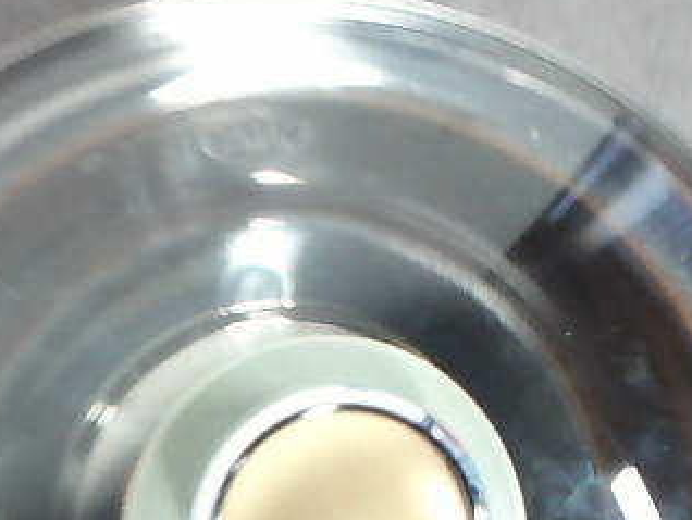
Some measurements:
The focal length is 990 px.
Point [288, 510] appears at a camera distance of fifteen centimetres.
In this image, the depth of point [627, 186] is roughly twenty-four centimetres.
The distance from the camera to point [92, 35] is twenty-two centimetres.
The scene depth at point [532, 172] is twenty-four centimetres.
The camera is separated from point [447, 499] by fifteen centimetres.
